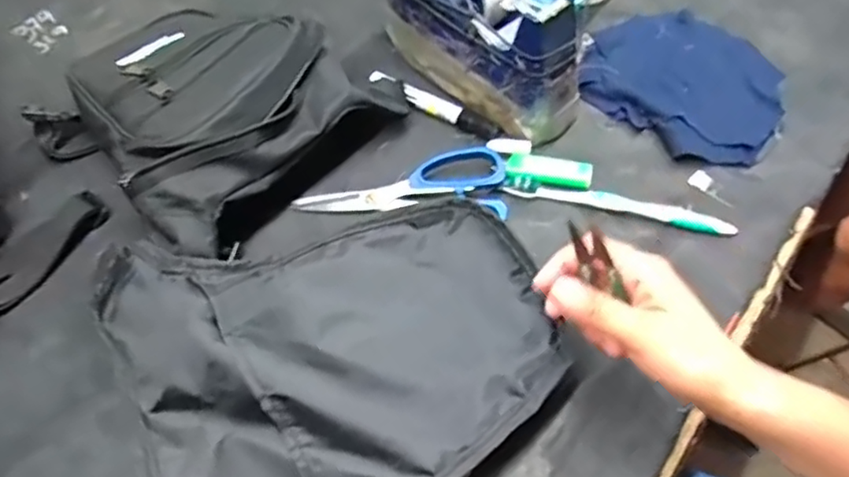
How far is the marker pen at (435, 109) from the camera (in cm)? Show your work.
Opposite edges: (369, 75), (500, 136)
True size across the line of sight ≈ 13.2 cm
Size in the image = √((500 - 369)² + (136 - 75)²) = 145 px
Focal length ≈ 620 px
Depth = focal length × true size / size in the image = 620 × 13.2 / 145 = 56.4 cm
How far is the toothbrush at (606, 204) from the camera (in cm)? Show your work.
Opposite edges: (503, 187), (737, 233)
True size across the line of sight ≈ 18.8 cm
Size in the image = √((737 - 503)² + (233 - 187)²) = 238 px
Depth = focal length × true size / size in the image = 620 × 18.8 / 238 = 49.0 cm
